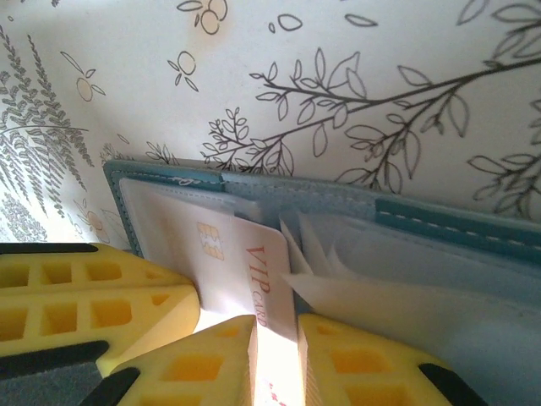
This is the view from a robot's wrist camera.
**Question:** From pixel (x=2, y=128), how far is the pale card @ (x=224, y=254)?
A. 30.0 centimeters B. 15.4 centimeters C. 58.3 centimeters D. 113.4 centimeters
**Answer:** B

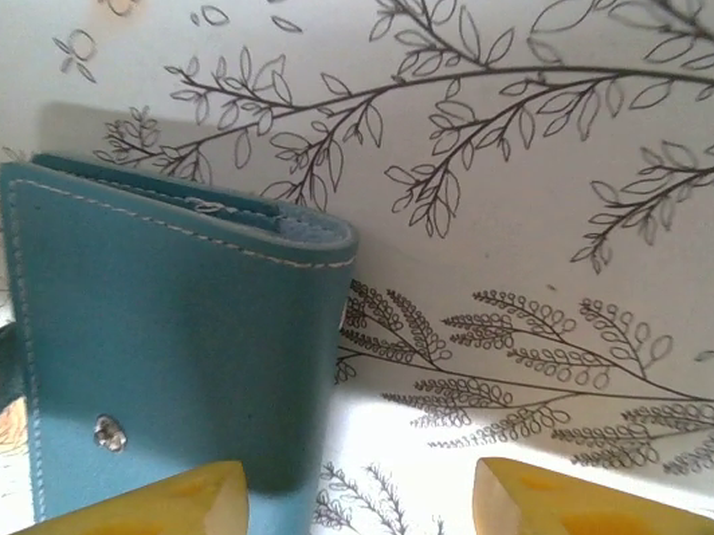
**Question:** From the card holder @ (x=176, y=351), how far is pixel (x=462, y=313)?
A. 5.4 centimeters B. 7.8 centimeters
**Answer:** A

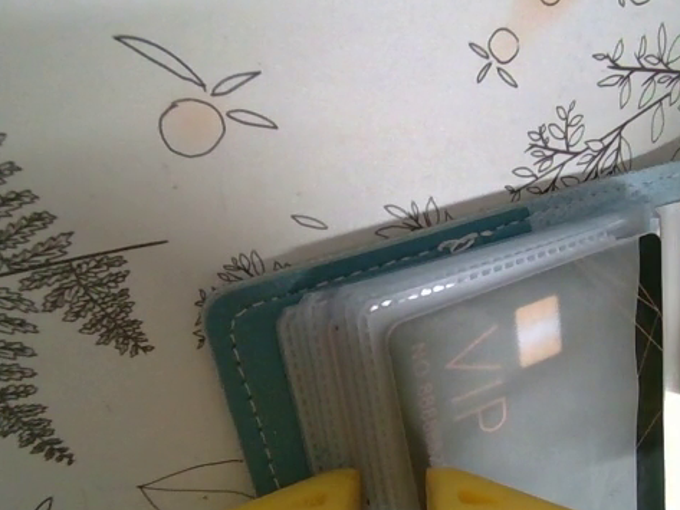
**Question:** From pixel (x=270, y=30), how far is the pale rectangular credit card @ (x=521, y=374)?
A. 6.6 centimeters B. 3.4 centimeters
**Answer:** A

